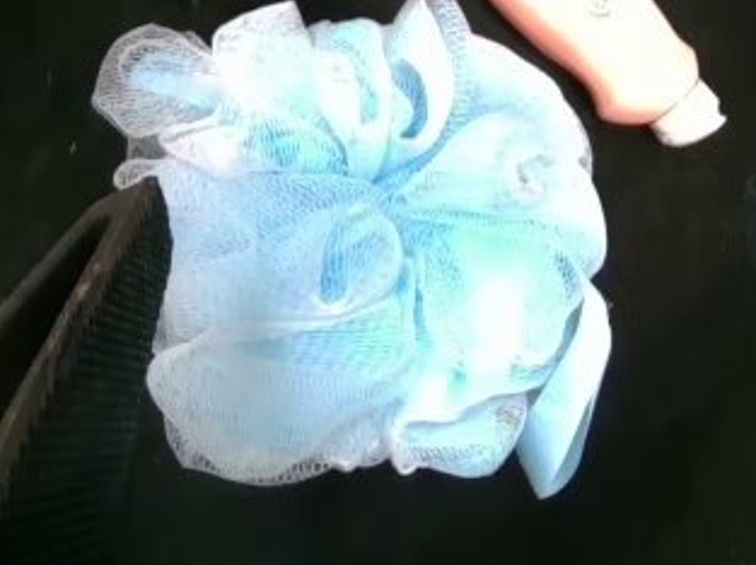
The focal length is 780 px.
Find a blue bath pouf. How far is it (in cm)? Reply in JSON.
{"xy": [373, 259], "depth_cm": 17.7}
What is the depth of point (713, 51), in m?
0.365
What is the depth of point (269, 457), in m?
0.177
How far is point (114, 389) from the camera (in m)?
0.094
